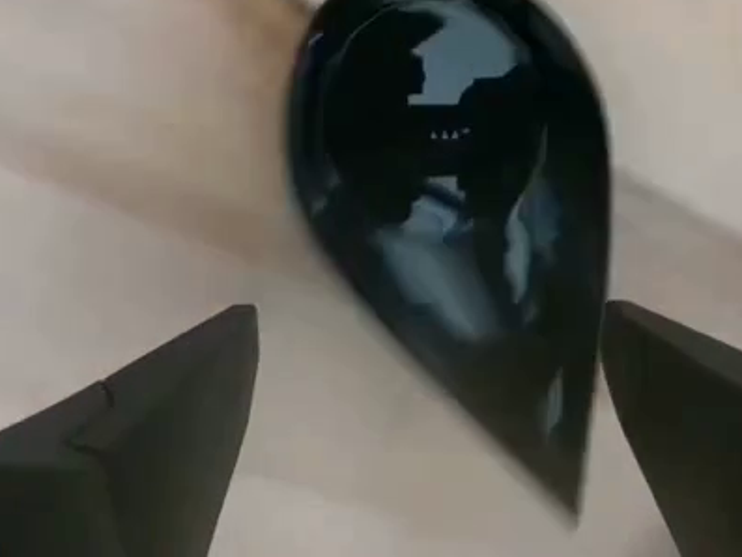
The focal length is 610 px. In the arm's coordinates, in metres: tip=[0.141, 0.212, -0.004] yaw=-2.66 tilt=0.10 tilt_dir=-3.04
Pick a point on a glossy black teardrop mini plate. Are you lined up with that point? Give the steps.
Glossy black teardrop mini plate: at (460, 204)
Where the gripper would land: (429, 307)
Offset right in the image ~ 0.005 m
Offset up in the image ~ 0.020 m
Image right, in the arm's axes = (cos(yaw), sin(yaw)) = (cos(-2.66), sin(-2.66)) = (-0.886, -0.463)
Image up, in the arm's axes = (-sin(yaw), cos(yaw)) = (0.463, -0.886)
Move = offset right * image right + offset up * image up = 0.005 * (-0.886, -0.463) + 0.020 * (0.463, -0.886) = (0.005, -0.020) m
New position = tip + move = (0.141, 0.212) + (0.005, -0.020) = (0.146, 0.192) m
Distance to move = sqrt(0.005**2 + (-0.020)**2) = 0.021 m
Lined up (within 0.02 m)? 0.021 >= 0.02, so no
